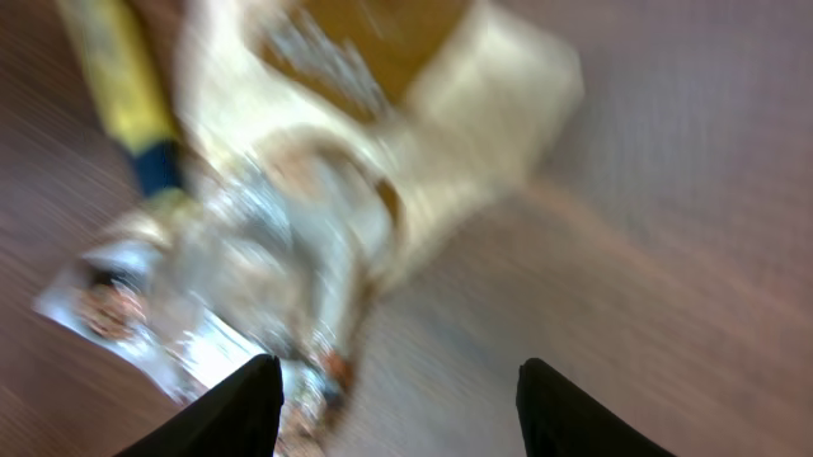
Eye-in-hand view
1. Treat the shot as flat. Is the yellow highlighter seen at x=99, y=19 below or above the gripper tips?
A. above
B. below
A. above
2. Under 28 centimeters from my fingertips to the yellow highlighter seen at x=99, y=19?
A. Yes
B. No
A. Yes
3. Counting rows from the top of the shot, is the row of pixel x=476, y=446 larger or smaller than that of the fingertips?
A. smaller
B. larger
B. larger
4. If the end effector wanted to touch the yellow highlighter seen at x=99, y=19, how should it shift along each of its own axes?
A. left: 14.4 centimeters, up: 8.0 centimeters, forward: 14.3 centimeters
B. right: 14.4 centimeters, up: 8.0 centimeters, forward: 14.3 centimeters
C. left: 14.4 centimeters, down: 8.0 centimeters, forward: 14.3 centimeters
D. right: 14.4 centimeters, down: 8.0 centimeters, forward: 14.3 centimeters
A. left: 14.4 centimeters, up: 8.0 centimeters, forward: 14.3 centimeters
